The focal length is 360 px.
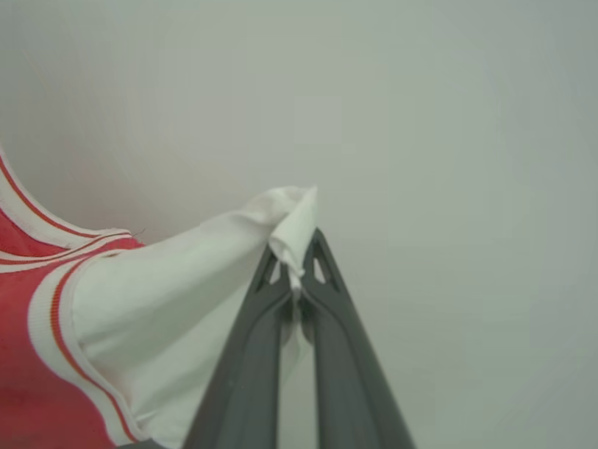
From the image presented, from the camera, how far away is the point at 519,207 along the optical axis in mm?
303

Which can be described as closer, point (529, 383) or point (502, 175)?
point (502, 175)

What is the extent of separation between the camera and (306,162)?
0.32m

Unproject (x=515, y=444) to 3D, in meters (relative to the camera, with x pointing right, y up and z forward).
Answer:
(0.239, -0.243, 0.391)

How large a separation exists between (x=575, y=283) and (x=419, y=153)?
0.606 ft

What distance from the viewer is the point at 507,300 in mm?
332

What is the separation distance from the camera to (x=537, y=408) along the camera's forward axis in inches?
14.55

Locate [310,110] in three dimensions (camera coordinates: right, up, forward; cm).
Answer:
(1.0, 9.6, 29.9)

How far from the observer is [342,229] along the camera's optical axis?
0.33m

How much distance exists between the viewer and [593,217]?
0.30 meters

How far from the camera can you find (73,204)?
370 mm

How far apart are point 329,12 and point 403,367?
1.127 ft

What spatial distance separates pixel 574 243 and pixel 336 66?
0.25 meters

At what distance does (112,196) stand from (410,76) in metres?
0.30

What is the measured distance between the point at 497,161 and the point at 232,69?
0.766 feet

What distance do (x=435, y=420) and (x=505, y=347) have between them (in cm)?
11.9

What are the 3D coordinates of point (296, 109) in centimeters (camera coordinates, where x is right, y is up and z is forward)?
(-0.3, 9.7, 30.0)

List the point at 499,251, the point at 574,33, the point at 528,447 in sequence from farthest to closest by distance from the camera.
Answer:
the point at 528,447
the point at 499,251
the point at 574,33

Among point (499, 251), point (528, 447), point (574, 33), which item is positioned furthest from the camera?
point (528, 447)

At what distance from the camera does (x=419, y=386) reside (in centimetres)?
38.3

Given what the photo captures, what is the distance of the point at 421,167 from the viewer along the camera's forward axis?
0.991ft

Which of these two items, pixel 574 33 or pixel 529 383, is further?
pixel 529 383
